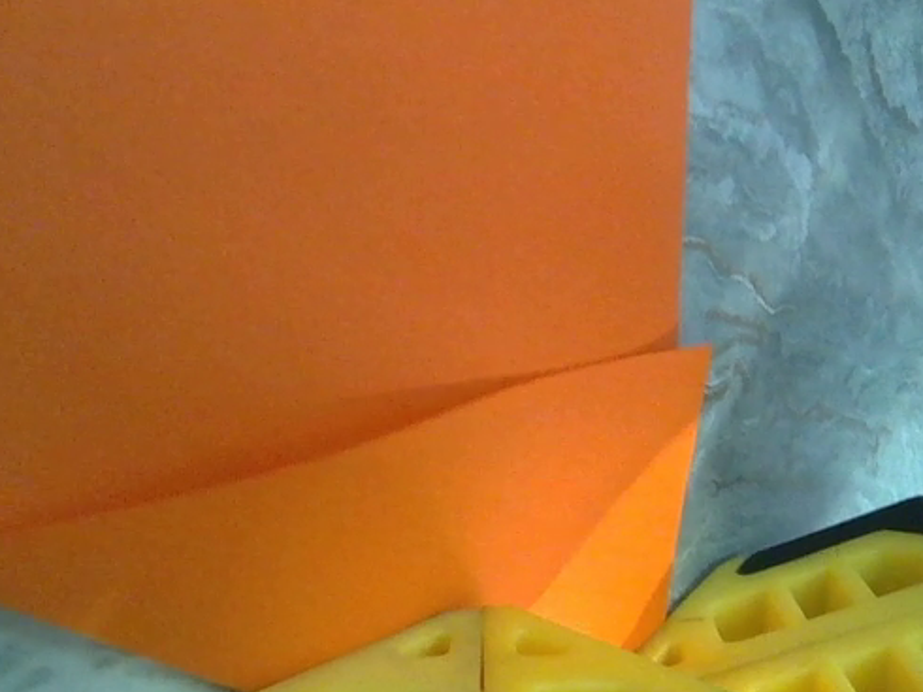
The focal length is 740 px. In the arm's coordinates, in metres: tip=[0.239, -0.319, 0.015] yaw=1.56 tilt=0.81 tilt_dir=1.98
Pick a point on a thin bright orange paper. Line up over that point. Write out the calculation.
Thin bright orange paper: pixel (270, 229)
Going straight down, the gripper lands at: (463, 642)
Error right in the image ≈ -0.025 m
Error up in the image ≈ 0.051 m
Image right, in the arm's axes = (cos(yaw), sin(yaw)) = (cos(1.56), sin(1.56)) = (0.011, 1.000)
Image up, in the arm's axes = (-sin(yaw), cos(yaw)) = (-1.000, 0.011)
Move = error right × image right + error up × image up = -0.025 × (0.011, 1.000) + 0.051 × (-1.000, 0.011) = (-0.051, -0.024) m
Goal = tip + move = (0.239, -0.319) + (-0.051, -0.024) = (0.188, -0.343) m
Length of the move = √((-0.051)² + (-0.024)²) = 0.056 m
Already lined up (within 0.02 m)? 0.056 ≥ 0.02, so no
